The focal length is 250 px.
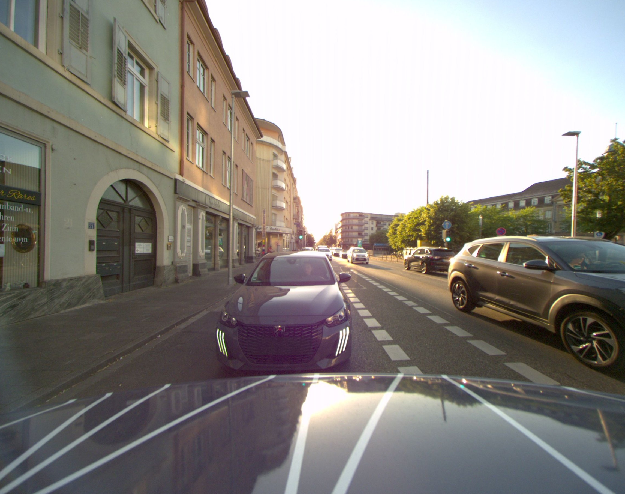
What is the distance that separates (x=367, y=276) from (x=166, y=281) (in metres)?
9.31

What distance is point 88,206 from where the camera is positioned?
19.0 feet

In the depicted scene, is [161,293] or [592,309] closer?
[592,309]

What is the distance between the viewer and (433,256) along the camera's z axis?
13.4 meters

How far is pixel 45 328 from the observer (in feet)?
15.2

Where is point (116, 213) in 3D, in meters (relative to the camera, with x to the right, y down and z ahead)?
(-5.33, -0.89, 6.89)

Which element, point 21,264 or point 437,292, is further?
point 437,292

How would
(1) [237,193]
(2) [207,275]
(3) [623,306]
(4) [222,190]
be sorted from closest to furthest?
(3) [623,306]
(2) [207,275]
(4) [222,190]
(1) [237,193]

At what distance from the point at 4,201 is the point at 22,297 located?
1747 millimetres

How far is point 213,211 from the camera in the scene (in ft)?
41.7

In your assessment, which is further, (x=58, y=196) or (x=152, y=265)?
(x=152, y=265)

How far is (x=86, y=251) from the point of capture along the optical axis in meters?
5.72

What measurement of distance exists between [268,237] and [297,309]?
37.2 meters

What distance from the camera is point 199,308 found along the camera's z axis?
20.7ft

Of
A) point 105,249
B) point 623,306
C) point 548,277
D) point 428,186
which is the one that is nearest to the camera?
point 623,306

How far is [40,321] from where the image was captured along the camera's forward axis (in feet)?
15.5

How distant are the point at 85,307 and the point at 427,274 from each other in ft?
46.9

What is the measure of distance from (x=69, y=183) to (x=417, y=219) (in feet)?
102

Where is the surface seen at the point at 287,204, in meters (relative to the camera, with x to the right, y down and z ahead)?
(-4.59, -8.02, 47.32)

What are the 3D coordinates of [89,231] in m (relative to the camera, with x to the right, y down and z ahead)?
(-5.10, -0.34, 5.79)

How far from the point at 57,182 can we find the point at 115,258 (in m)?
2.44

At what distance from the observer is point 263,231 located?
31835mm

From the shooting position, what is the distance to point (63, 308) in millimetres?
5166
